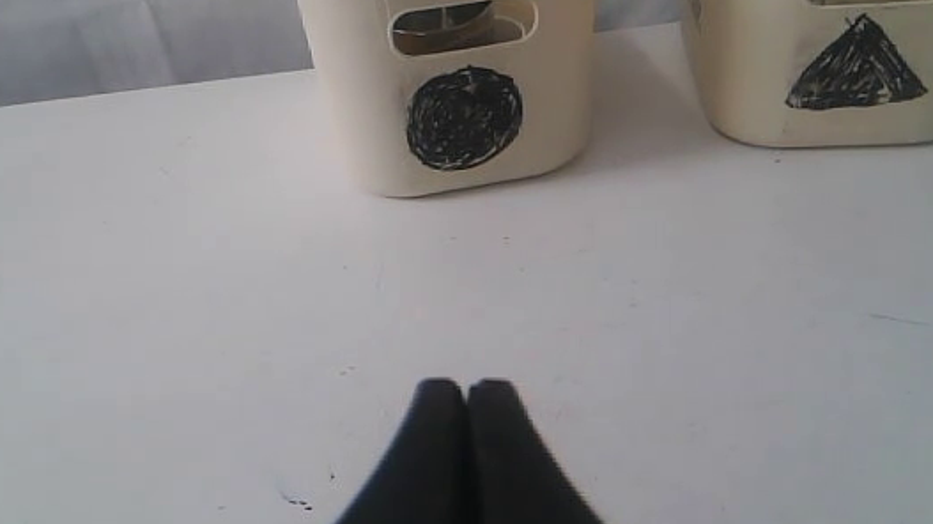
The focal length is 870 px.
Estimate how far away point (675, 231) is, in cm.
47.2
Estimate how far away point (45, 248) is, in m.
0.520
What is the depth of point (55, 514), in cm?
34.4
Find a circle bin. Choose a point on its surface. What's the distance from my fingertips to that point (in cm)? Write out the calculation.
Where the fingertips would meet: at (465, 442), depth ≈ 12.0 cm
Circle bin: at (434, 115), depth ≈ 48.6 cm
Forward = object depth − fingertip depth = 48.6 − 12.0 = 36.6 cm
Right of the fingertips ≈ -1.2 cm
Down from the fingertips ≈ -8.5 cm
Total distance = √(forward² + right² + down²) = √(36.6² + (-1.2)² + (-8.5)²) = 37.6 cm
